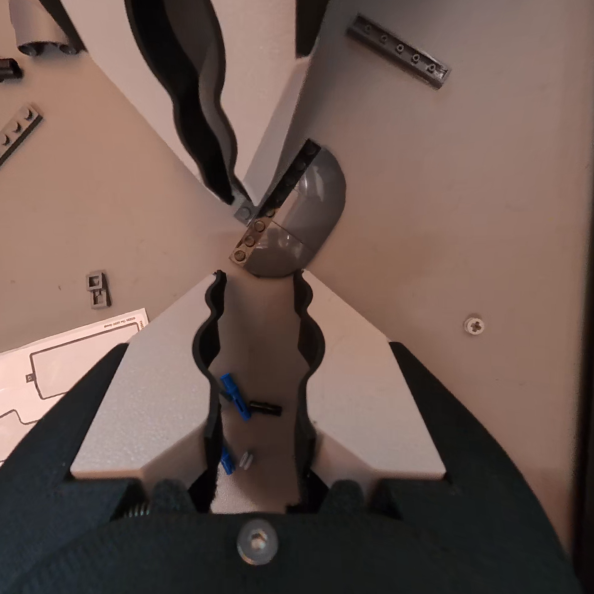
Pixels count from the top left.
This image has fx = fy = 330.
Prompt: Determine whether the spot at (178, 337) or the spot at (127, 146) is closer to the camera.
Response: the spot at (178, 337)

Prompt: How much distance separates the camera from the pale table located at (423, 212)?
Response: 16.2 cm

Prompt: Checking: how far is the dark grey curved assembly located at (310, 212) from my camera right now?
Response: 15.8 cm

